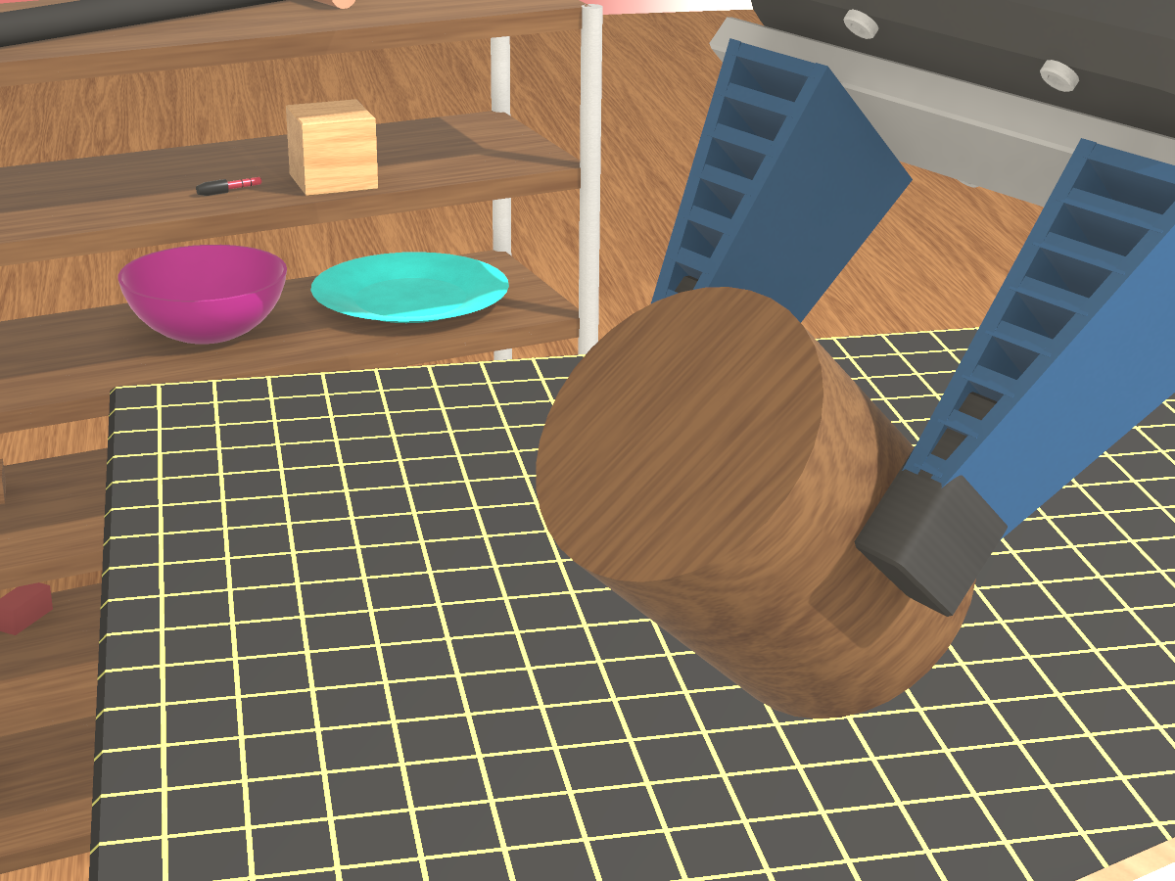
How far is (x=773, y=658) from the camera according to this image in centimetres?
26.0

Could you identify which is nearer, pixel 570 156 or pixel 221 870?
pixel 221 870

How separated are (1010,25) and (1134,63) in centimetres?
1.9

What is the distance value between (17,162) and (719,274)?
3504 mm

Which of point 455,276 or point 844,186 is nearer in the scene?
point 844,186

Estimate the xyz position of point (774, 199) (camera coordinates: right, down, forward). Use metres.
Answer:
(0.027, -0.035, 0.282)

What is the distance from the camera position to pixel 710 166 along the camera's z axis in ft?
0.94

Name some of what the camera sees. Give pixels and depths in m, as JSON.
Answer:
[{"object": "cylinder", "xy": [738, 500], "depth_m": 0.241}]

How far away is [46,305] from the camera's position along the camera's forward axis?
2931mm

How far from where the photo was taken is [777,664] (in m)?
0.26

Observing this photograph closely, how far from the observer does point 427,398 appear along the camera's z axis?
1.945 ft

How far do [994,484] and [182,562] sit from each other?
29.4 centimetres

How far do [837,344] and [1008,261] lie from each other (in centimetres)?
259.4

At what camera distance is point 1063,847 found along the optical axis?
0.39 metres

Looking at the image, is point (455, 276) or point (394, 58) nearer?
point (455, 276)

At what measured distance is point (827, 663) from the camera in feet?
0.86

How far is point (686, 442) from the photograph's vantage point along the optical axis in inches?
9.81

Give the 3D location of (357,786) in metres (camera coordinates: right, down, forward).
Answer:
(-0.048, 0.072, 0.411)
